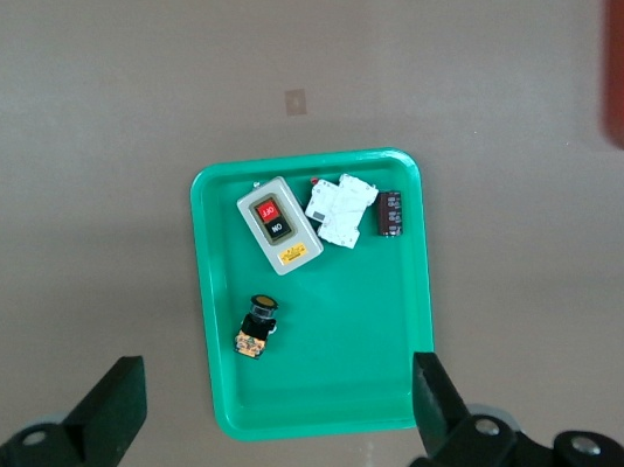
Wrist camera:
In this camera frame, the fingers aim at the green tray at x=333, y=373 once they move down.
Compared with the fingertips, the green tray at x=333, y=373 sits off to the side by 3.9cm to the right.
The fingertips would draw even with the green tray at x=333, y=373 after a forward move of 37.6cm.
